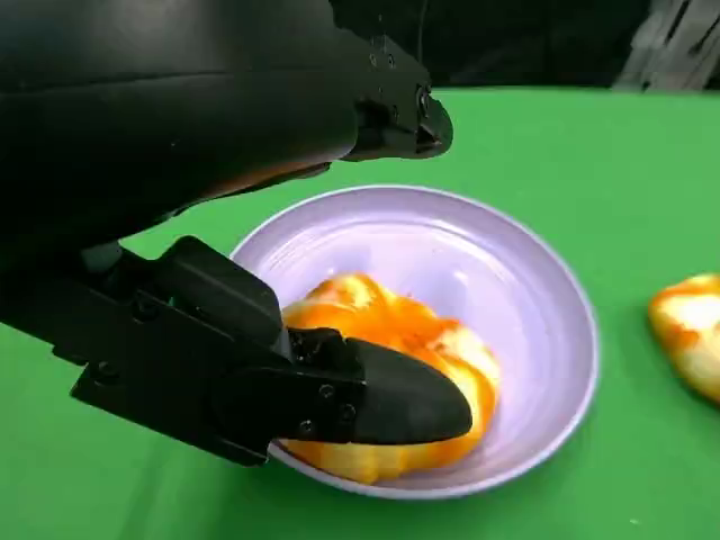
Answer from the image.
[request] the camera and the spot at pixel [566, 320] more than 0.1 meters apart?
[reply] Yes.
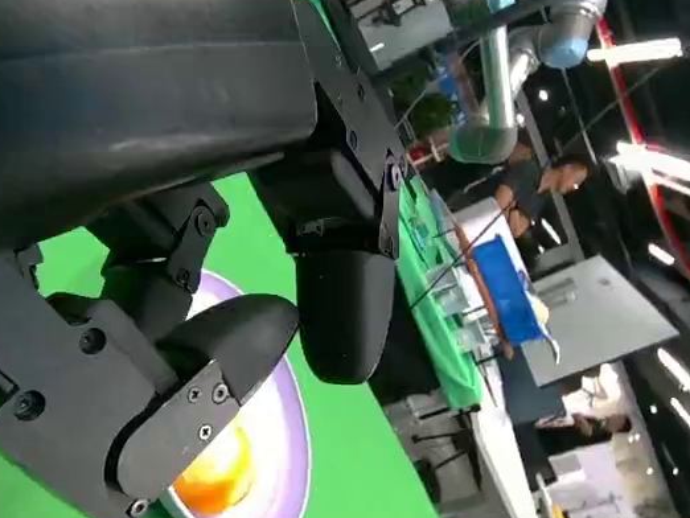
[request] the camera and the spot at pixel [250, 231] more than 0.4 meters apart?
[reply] Yes.
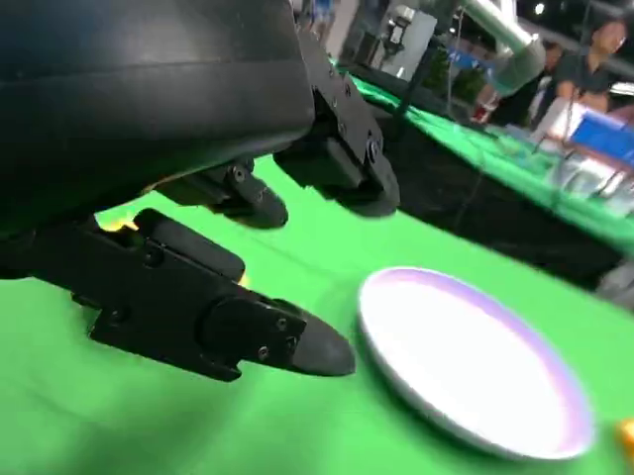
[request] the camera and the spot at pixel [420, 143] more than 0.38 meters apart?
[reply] Yes.
